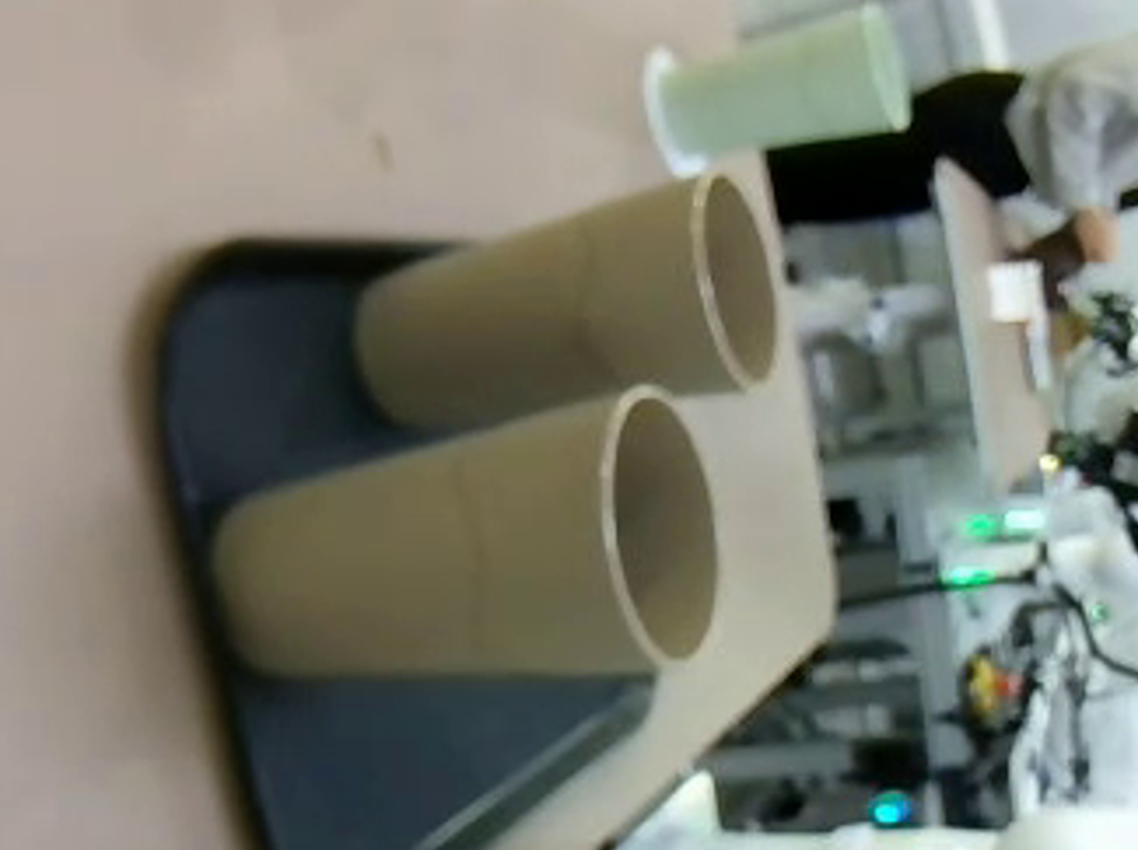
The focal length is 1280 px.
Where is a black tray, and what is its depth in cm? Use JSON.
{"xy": [379, 781], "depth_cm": 49.5}
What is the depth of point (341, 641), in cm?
40.0
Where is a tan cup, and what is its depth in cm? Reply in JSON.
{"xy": [653, 285], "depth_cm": 43.5}
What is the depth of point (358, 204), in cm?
51.4
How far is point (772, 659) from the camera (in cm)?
92.9
